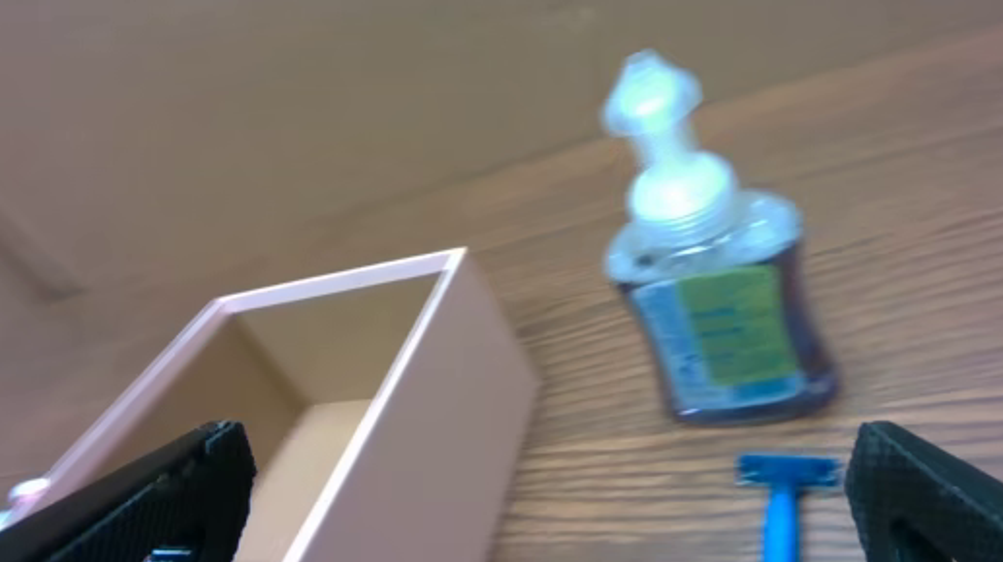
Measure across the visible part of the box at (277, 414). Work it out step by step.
Actual size ≈ 22.5 cm
Opposite edges: (105, 414), (530, 414)
Apparent size = 530 − 105 = 425 px
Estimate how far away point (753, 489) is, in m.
0.268
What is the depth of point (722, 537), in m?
0.256
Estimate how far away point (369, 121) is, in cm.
66.6
